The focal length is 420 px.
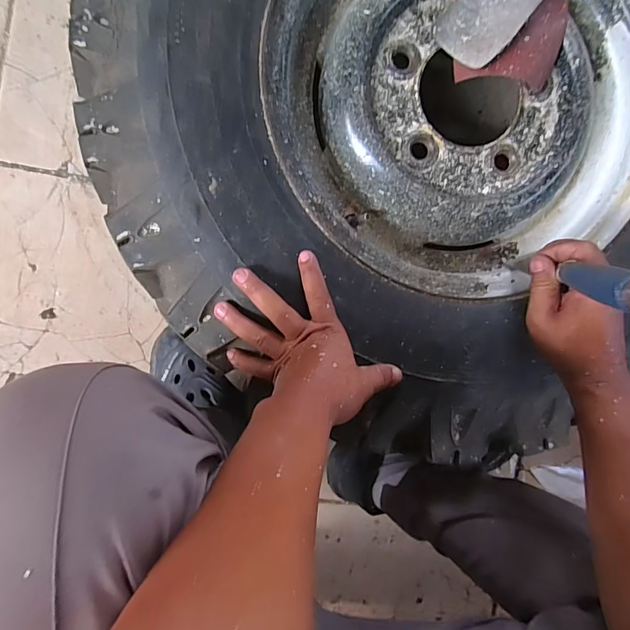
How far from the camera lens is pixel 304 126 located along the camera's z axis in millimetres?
442

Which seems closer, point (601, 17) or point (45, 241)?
point (601, 17)

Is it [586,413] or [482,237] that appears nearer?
[586,413]

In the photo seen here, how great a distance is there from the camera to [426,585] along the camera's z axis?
0.658m

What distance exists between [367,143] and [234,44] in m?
0.154

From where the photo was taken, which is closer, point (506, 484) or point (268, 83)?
point (268, 83)

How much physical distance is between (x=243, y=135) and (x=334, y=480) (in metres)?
0.451

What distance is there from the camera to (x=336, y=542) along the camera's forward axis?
640 mm

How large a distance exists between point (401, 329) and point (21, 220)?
0.507 metres

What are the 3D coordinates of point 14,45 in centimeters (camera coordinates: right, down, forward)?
(-38.6, -34.7, 53.1)

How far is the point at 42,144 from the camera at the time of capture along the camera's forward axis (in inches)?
21.29

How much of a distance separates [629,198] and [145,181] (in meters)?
0.506

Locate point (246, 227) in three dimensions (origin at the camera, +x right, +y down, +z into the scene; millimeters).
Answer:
(-61, -79, 373)

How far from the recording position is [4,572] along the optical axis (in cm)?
15.3

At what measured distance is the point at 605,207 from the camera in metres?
0.453

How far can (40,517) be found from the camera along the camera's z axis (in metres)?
0.157

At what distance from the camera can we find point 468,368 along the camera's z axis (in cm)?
41.0

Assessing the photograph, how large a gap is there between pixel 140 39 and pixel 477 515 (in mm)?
556

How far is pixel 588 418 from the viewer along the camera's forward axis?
1.070ft

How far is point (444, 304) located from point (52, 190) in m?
0.517

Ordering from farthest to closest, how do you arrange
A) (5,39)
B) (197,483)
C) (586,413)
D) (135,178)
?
(5,39) > (135,178) > (586,413) > (197,483)

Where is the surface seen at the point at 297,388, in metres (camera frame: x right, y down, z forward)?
(-0.012, 0.053, 0.310)

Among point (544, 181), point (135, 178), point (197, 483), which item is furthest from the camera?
point (544, 181)
